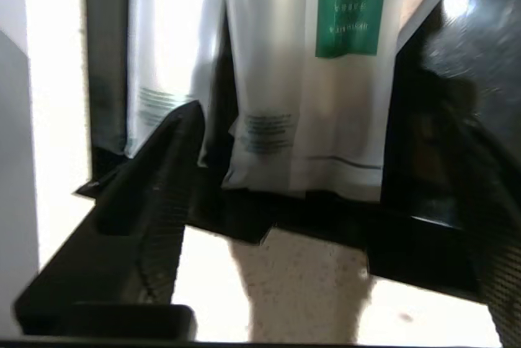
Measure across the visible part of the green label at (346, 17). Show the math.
Actual size ≈ 2.5 cm
Edges: (318, 16), (380, 20)
Apparent size = √((380 − 318)² + (20 − 16)²) = 62 px
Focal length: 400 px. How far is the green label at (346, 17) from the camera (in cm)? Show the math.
Depth = focal length × actual size / apparent size = 400 × 2.5 / 62 = 16.1 cm
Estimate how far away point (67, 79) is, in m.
0.21
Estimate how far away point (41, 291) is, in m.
0.07
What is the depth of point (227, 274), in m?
0.23
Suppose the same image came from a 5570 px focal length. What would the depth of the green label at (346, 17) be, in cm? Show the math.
Depth = focal length × actual size / apparent size = 5570 × 2.5 / 62 = 224.6 cm
